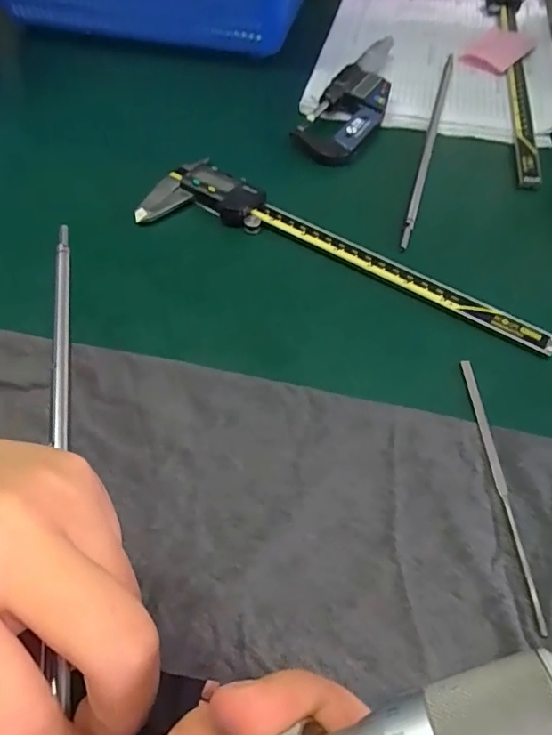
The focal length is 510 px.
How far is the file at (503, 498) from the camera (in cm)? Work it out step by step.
Edge pixels: (465, 361), (546, 637)
Actual size ≈ 14.2 cm
Apparent size = √((546 - 465)² + (637 - 361)²) = 288 px
Distance = focal length · actual size / apparent size = 510 · 14.2 / 288 = 25.1 cm
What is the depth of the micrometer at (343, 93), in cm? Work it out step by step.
Edge pixels: (393, 40), (300, 146)
Actual size ≈ 12.3 cm
Apparent size = √((393 - 300)² + (146 - 40)²) = 141 px
Distance = focal length · actual size / apparent size = 510 · 12.3 / 141 = 44.5 cm
